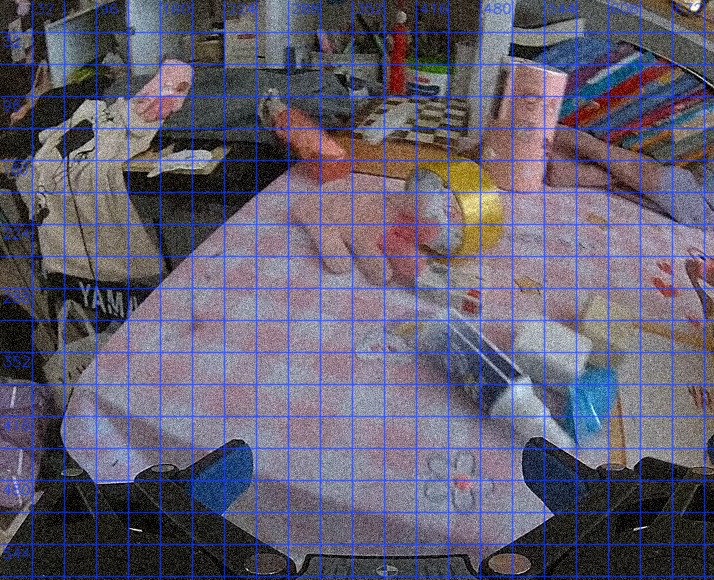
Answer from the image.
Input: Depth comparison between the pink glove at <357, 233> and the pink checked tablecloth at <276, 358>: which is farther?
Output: the pink glove
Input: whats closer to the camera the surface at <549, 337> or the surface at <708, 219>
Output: the surface at <549, 337>
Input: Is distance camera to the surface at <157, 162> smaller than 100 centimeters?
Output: yes
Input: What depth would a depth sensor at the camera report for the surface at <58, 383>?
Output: around 88.6 centimeters
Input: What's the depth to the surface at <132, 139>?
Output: around 54.9 centimeters
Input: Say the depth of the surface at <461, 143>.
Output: around 53.7 centimeters
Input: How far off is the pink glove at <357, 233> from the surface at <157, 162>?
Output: around 33.1 centimeters
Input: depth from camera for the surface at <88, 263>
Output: around 58.8 centimeters
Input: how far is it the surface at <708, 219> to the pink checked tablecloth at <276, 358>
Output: around 65.6 centimeters
